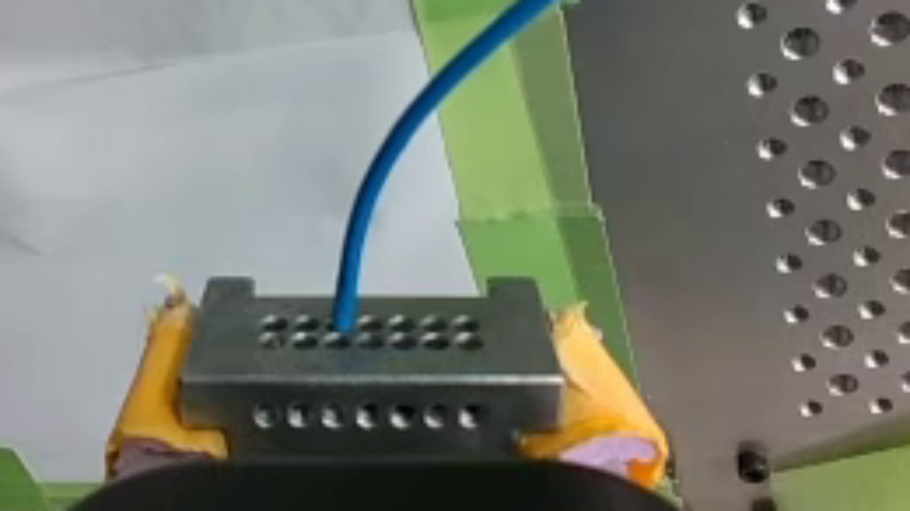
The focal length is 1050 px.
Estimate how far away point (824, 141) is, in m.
0.276
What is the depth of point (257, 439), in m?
0.117
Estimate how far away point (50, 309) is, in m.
0.423
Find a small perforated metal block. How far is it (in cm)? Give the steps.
Location: (376, 365)
Endpoints: (183, 367), (558, 367)
Apparent span = 558 - 183 = 375 px
Real span ≈ 4.1 cm
Distance from the camera = focal length × real span / apparent span = 1050 × 4.1 / 375 = 11.5 cm
